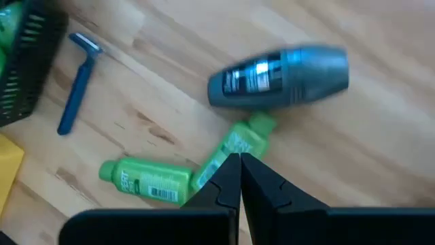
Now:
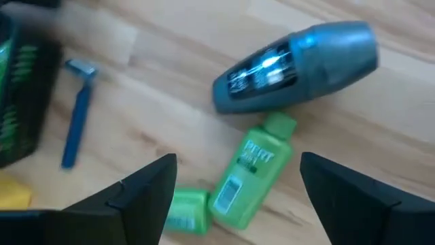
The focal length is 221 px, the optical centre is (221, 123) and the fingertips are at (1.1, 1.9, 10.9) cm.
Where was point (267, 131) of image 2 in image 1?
[250, 127]
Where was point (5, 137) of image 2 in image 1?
[6, 97]
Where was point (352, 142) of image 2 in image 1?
[320, 146]
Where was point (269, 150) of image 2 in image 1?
[250, 143]
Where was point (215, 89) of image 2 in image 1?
[210, 83]
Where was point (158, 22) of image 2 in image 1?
[166, 12]
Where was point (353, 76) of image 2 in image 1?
[326, 93]
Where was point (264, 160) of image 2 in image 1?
[244, 150]
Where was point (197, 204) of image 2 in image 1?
[182, 180]
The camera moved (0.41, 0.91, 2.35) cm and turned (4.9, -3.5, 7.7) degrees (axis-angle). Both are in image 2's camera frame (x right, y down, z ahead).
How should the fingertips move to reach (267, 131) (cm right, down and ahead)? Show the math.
Same point in image 1: (250, 127)
Lens distortion: small
Without the rotation = (250, 127) rotated by (-4.9, 3.5, -7.7) degrees = (266, 141)
Parallax in y = 141 - 131 = 10 px
Pixels from centre = 141 - 123 = 18 px
Depth = (focal length * move down - pixels from centre * move ahead) / parallax = (221 * 0.91 - 18 * 2.35) / 10 = (201.11 - 42.3) / 10 = 158.81 / 10 = 15.9 cm
Right of the camera = (x - centre x) * depth / focal length = (267 - 221) * 15.9 / 221 = 3.3 cm
Down from the camera = (y - centre y) * depth / focal length = (131 - 123) * 15.9 / 221 = 0.6 cm
Offset = (right, down, depth) - fingertips = (3.3, 0.6, 15.9) - (1.1, 1.9, 10.9) = (2.2, -1.3, 5.0) cm
Would closing now pinch that exact spot? no
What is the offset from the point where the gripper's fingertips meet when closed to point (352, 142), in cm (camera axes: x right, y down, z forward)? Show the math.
Same point in image 1: (320, 146)
Lens distortion: small
Without the rotation = (320, 146) rotated by (-4.9, 3.5, -7.7) degrees = (341, 151)
Parallax in x = 341 - 352 = -11 px
Pixels from centre = 341 - 221 = 120 px
Depth = (focal length * move right - pixels from centre * move ahead) / parallax = (221 * 0.41 - 120 * 2.35) / (-11) = (90.61 - 282) / (-11) = -191.39 / (-11) = 17.4 cm
Right of the camera = (x - centre x) * depth / focal length = (352 - 221) * 17.4 / 221 = 10.3 cm
Down from the camera = (y - centre y) * depth / focal length = (142 - 123) * 17.4 / 221 = 1.5 cm
Offset = (right, down, depth) - fingertips = (10.3, 1.5, 17.4) - (1.1, 1.9, 10.9) = (9.2, -0.4, 6.5) cm
Would closing now pinch that exact spot? no
